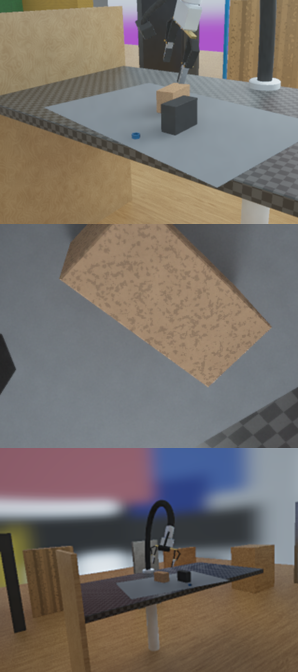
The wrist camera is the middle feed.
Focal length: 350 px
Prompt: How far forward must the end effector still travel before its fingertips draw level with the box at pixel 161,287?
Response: Looks like 4.2 centimeters.

